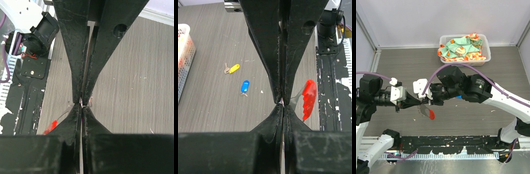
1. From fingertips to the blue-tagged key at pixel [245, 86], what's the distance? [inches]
17.1
